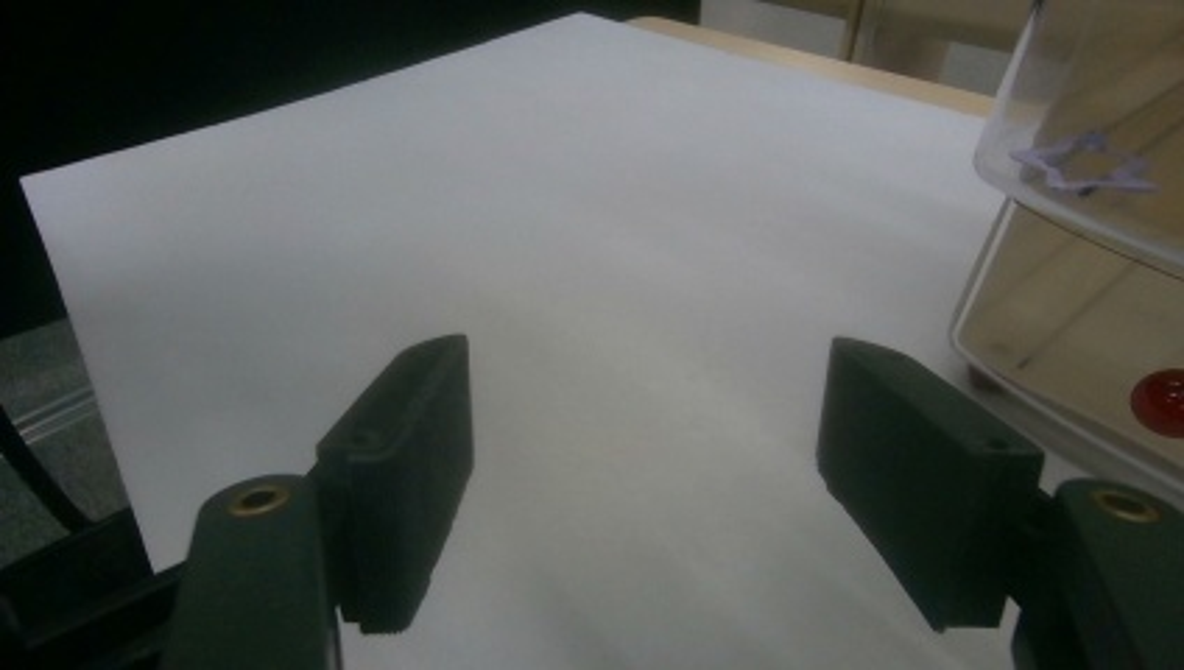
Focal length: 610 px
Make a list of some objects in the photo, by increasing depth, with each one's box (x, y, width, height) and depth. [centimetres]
1. red round object: [1131, 368, 53, 70], 15.3 cm
2. clear plastic drawer unit: [952, 0, 232, 483], 18.9 cm

